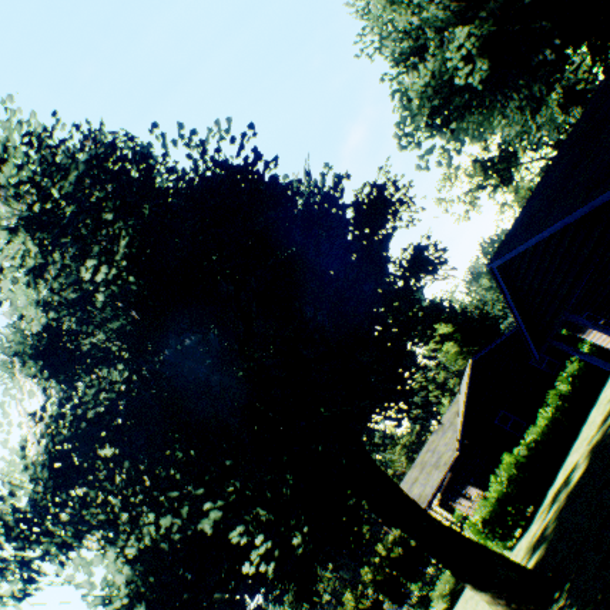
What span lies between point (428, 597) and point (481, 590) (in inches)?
1312

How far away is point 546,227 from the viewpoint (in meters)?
10.8

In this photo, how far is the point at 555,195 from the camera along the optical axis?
11.8 metres

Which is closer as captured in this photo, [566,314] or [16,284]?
[16,284]

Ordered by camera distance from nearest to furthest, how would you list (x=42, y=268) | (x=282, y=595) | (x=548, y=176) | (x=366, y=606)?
(x=42, y=268), (x=282, y=595), (x=548, y=176), (x=366, y=606)

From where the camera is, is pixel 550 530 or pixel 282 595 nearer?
pixel 282 595

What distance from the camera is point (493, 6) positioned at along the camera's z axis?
847 inches

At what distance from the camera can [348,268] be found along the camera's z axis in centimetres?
1458

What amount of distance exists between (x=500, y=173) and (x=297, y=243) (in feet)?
157

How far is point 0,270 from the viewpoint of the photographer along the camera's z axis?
10090mm

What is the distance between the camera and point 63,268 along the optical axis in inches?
426

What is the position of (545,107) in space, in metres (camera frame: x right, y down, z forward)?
(13.73, -11.44, 28.71)

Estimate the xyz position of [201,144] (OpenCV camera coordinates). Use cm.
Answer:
(-446, -670, 1901)

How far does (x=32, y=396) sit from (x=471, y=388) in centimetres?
2772

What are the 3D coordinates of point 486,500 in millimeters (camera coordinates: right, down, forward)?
(9968, 11055, 26479)

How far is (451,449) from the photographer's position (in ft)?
101

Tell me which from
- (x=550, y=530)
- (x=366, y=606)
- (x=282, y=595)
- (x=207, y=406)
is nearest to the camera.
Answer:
(x=207, y=406)

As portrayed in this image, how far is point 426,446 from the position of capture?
35.0 m

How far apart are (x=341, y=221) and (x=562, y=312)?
39.5ft

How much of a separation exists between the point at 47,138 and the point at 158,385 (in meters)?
9.76

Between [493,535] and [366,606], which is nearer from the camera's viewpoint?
[493,535]

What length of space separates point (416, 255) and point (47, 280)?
1973 cm

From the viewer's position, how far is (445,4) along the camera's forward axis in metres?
23.6
